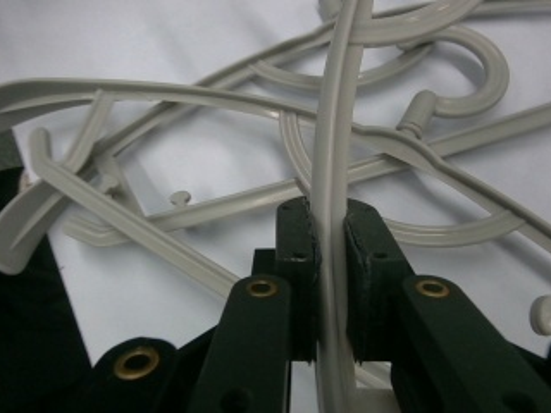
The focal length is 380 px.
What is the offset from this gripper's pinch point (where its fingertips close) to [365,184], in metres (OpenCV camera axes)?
(0.033, -0.018, 0.080)

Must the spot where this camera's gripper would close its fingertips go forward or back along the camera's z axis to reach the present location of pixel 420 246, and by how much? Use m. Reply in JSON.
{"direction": "forward", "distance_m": 0.065}

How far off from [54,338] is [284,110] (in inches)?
8.68

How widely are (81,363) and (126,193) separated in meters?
0.137

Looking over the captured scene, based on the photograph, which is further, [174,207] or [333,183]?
[174,207]

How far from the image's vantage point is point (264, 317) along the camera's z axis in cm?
6.0

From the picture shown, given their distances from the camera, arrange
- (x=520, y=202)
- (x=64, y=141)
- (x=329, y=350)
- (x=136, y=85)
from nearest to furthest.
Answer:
1. (x=329, y=350)
2. (x=520, y=202)
3. (x=136, y=85)
4. (x=64, y=141)

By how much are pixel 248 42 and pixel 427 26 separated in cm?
15.9

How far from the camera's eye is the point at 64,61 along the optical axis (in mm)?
257

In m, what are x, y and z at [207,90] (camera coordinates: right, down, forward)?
(-0.036, -0.062, 0.199)

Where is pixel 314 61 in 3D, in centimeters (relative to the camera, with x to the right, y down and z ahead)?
(2.4, -8.9, 22.7)

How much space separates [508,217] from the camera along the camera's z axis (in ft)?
0.519

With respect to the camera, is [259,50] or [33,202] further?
[259,50]

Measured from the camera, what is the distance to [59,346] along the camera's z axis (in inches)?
10.11

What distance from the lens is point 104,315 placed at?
18.7 cm

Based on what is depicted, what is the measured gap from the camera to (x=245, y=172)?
206 mm

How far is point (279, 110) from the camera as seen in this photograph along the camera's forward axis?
19.2 centimetres

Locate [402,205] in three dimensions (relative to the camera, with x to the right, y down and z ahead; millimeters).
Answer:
(64, 0, 185)

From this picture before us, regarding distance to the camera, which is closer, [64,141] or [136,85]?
[136,85]

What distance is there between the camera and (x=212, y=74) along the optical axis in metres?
0.220

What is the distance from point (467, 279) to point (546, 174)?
0.070 m

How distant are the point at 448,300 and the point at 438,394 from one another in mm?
17

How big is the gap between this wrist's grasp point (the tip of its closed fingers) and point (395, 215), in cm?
8.6

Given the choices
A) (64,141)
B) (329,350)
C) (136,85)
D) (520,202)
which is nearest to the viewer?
(329,350)

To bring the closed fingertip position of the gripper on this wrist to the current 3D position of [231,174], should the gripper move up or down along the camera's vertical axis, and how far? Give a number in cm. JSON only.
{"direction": "up", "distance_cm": 2.4}

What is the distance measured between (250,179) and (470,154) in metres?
0.117

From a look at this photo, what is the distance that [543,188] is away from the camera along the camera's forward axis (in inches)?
7.01
